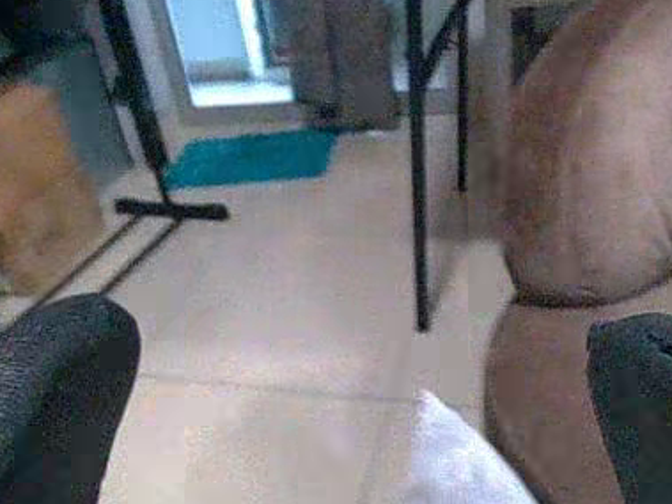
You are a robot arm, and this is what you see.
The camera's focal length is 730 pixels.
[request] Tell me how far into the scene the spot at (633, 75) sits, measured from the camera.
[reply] Estimated at 78.8 centimeters.
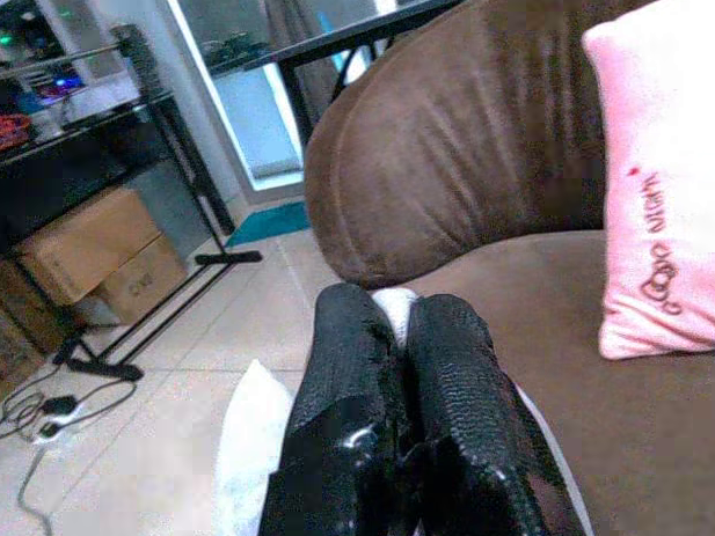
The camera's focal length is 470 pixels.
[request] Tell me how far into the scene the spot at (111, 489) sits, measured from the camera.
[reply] Estimated at 107.8 centimeters.
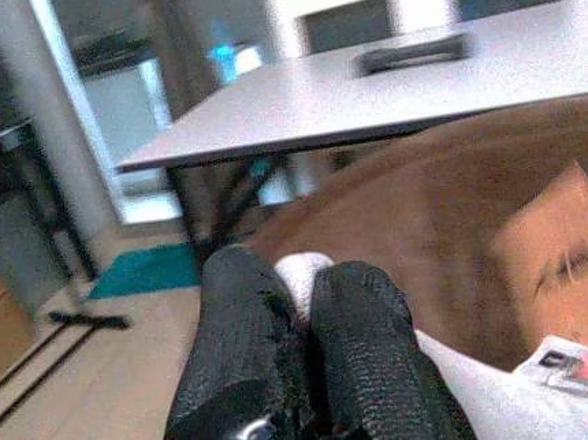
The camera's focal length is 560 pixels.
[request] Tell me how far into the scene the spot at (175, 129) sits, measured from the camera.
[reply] Estimated at 102.6 centimeters.
